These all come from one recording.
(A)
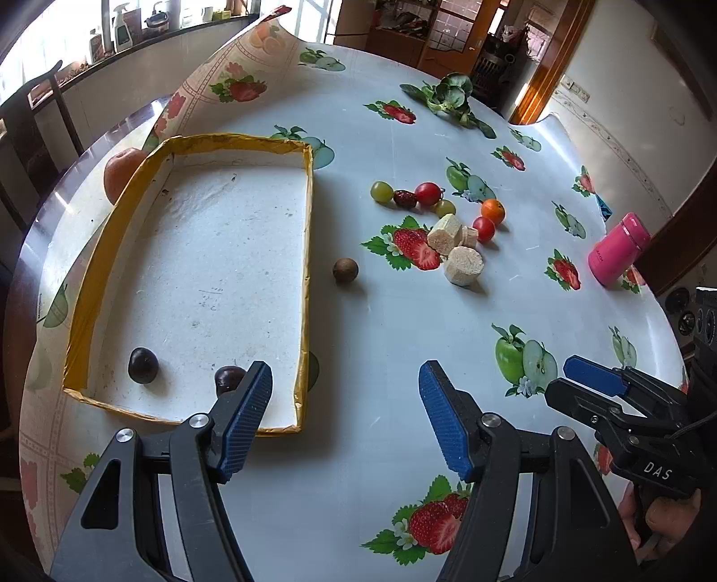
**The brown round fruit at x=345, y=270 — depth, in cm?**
22.9 centimetres

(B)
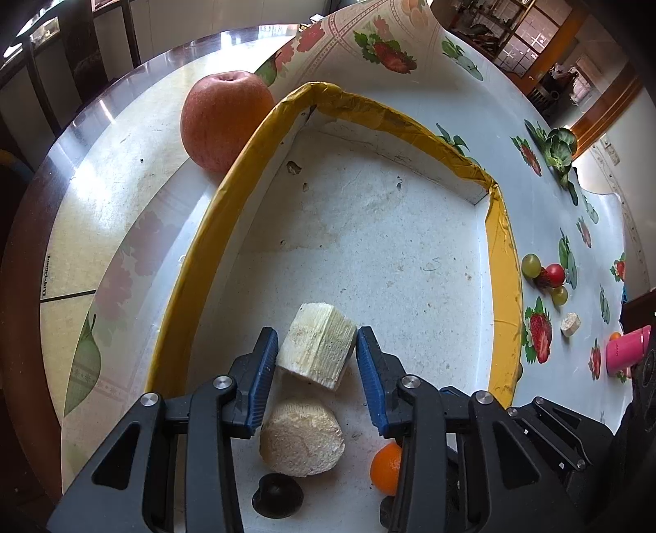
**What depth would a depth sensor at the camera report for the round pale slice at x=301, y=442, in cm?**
8.8 centimetres

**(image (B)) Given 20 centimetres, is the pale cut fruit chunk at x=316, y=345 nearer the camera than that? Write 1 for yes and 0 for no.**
1

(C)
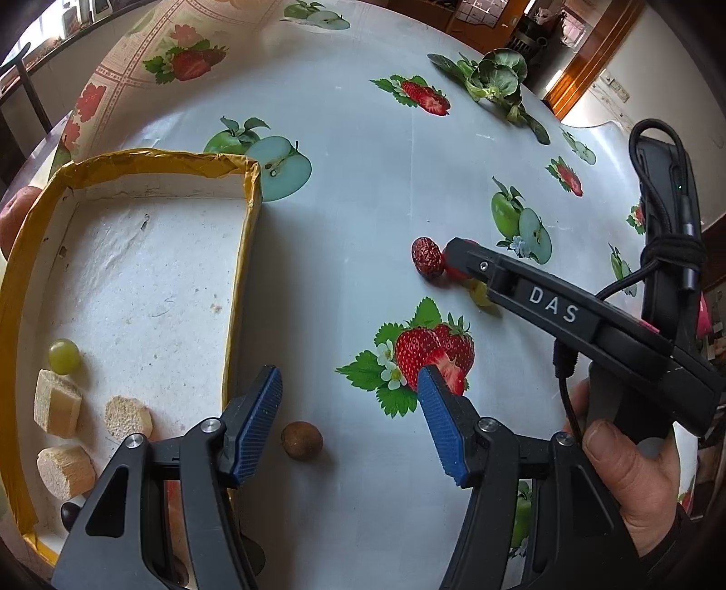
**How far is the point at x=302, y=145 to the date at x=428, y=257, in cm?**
12.9 centimetres

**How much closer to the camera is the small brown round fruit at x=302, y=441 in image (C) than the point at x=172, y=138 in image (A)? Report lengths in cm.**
11.8 centimetres

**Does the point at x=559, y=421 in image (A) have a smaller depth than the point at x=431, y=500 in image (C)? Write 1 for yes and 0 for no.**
0

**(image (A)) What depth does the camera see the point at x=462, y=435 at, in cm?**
6.8 centimetres

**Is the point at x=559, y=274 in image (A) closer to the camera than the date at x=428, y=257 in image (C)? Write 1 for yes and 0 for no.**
0

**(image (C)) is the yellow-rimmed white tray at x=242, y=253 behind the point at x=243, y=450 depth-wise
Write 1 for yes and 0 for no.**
1

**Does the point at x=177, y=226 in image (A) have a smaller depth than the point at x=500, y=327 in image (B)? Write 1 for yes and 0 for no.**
0

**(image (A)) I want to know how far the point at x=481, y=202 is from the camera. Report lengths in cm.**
34.7 centimetres

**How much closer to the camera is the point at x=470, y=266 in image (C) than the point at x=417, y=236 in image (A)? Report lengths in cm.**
14.8 centimetres

